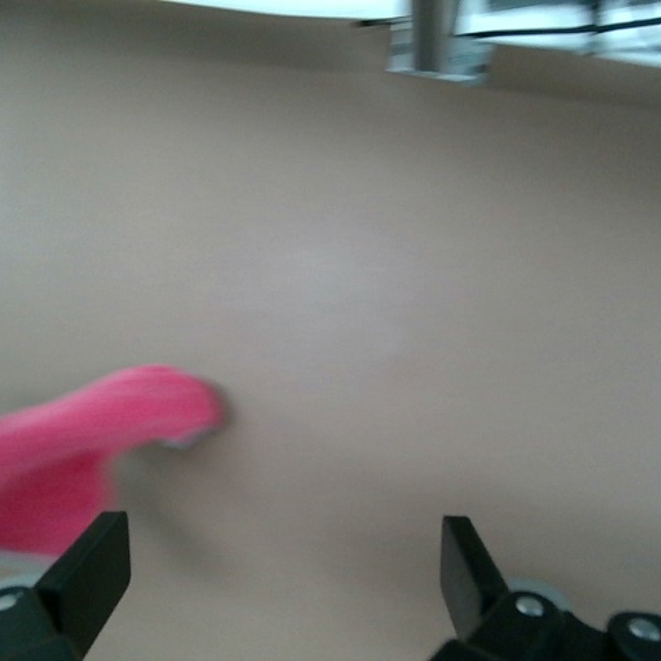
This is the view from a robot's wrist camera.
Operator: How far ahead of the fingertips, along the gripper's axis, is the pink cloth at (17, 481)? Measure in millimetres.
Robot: 236
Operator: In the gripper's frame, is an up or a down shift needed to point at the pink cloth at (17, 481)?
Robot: down
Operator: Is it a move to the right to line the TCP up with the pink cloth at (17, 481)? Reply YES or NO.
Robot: NO
